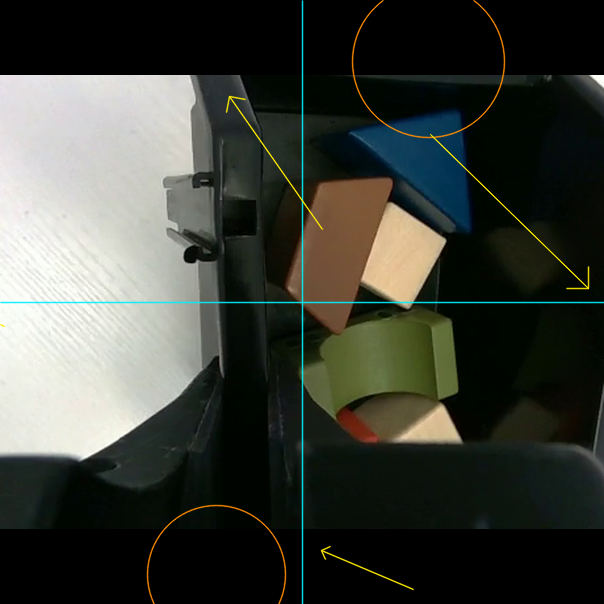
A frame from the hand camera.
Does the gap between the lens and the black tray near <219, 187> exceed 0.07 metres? Yes.
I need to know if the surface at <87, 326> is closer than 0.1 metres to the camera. No.
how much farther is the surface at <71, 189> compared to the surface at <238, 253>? Subtracting the depth of the surface at <238, 253> from that of the surface at <71, 189> gives 0.089 metres.
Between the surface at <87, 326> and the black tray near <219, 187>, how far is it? The vector from the black tray near <219, 187> to the surface at <87, 326> has a length of 0.130 metres.
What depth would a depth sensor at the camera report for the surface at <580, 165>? The camera depth at the surface at <580, 165> is 0.170 metres.
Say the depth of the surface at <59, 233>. The surface at <59, 233> lies at roughly 0.204 metres from the camera.
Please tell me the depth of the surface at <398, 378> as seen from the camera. From where the picture was taken, the surface at <398, 378> is about 0.207 metres away.
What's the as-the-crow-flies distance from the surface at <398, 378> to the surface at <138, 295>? The surface at <398, 378> and the surface at <138, 295> sit about 0.113 metres from each other.
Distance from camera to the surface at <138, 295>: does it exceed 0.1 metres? Yes.
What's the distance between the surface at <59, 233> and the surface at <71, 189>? The actual distance between the surface at <59, 233> and the surface at <71, 189> is close to 0.018 metres.
